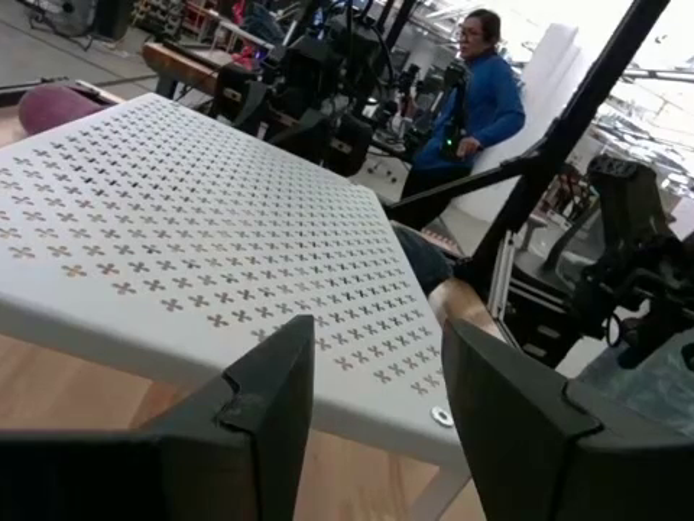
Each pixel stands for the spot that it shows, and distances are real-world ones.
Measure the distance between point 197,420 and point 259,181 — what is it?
0.753 feet

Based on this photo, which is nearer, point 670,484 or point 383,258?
point 670,484

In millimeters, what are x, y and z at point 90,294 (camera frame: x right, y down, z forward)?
(-81, 11, 146)

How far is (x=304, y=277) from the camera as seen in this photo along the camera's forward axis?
0.660 ft

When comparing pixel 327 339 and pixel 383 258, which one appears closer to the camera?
pixel 327 339

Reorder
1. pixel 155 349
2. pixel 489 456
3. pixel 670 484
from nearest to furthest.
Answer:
1. pixel 670 484
2. pixel 489 456
3. pixel 155 349

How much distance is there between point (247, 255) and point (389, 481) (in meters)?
0.203

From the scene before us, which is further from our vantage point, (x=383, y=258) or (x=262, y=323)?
(x=383, y=258)

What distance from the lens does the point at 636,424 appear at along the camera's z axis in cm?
6.1

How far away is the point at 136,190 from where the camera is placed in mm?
211

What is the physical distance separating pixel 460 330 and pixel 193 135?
25.9 cm

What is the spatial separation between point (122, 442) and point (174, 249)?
16.1cm

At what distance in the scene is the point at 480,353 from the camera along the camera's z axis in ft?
0.279

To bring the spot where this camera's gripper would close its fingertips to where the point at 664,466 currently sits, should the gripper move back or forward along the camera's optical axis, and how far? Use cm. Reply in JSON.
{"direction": "back", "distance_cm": 6.5}

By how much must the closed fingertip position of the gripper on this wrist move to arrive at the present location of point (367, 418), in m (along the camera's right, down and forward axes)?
(-0.001, 0.034, 0.051)

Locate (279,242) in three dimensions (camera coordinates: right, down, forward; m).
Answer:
(-0.031, -0.008, 0.218)

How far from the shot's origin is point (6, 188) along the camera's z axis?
16.9 centimetres

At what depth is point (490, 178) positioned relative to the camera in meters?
0.829

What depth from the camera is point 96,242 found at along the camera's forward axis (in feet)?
0.546

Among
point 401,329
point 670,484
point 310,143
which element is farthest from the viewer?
point 310,143

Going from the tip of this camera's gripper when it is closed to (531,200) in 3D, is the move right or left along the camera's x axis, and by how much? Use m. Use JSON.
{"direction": "right", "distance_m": 0.319}

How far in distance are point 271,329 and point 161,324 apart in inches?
1.40

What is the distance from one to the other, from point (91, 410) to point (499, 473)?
0.832 feet

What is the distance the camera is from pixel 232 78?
57.3 centimetres

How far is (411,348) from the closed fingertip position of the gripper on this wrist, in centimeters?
8.3

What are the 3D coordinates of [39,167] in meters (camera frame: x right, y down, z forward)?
(-0.128, -0.039, 0.192)

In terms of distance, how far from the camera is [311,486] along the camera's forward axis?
27.9 cm
